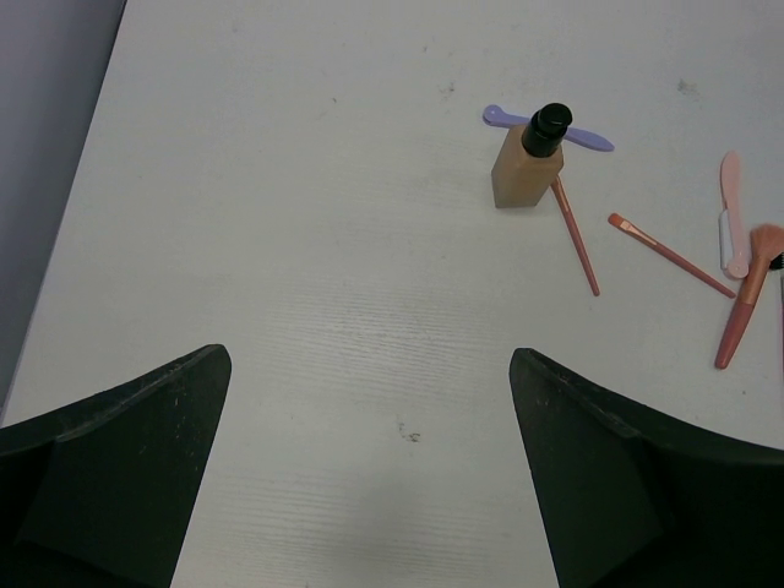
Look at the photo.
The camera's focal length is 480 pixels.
If the camera swivels sideways, in which direction, right or left, does the upright tan bottle seen at <527, 165> get centred before it is lost? Right.
If the upright tan bottle seen at <527, 165> had to be moved to sit on the centre marker, should it go right or left? Left.
